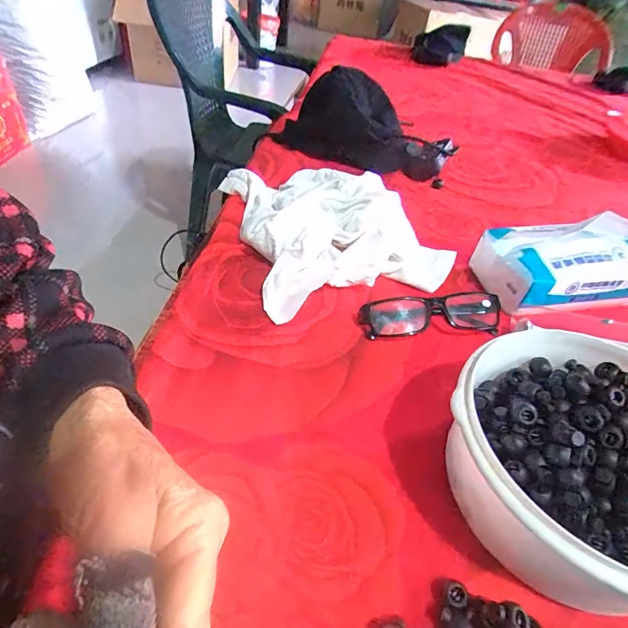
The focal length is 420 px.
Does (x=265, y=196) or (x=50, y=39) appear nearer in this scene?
(x=265, y=196)

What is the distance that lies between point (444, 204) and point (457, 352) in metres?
0.305

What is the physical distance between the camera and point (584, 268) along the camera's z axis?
40.5 centimetres

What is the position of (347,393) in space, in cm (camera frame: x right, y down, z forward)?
(2.7, 6.4, 33.6)

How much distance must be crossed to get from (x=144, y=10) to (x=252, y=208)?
2217 millimetres

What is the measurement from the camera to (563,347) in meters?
0.302

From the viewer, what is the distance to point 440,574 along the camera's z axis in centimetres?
24.3

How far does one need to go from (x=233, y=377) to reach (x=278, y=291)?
0.099 metres

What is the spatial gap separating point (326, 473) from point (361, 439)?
3.8 centimetres

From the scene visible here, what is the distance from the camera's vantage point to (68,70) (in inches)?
65.91

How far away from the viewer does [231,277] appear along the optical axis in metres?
0.412

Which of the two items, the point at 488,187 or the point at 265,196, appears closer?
the point at 265,196

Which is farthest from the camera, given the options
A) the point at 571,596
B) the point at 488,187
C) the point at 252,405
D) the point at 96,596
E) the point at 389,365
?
the point at 488,187

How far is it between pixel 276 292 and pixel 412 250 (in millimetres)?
174

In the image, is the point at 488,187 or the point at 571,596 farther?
the point at 488,187

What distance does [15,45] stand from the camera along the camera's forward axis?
1.491 meters

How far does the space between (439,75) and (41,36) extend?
146.1cm

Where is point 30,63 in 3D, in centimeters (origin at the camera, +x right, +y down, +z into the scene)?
(-104.8, -92.4, 154.0)

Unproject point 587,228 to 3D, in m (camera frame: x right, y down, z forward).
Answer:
(0.282, -0.088, 0.430)

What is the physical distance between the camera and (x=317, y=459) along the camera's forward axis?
0.290 m

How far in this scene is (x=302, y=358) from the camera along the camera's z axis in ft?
1.162

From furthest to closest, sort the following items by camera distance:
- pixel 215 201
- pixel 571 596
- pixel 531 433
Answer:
pixel 215 201, pixel 531 433, pixel 571 596

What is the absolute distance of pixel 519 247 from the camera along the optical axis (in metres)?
0.421
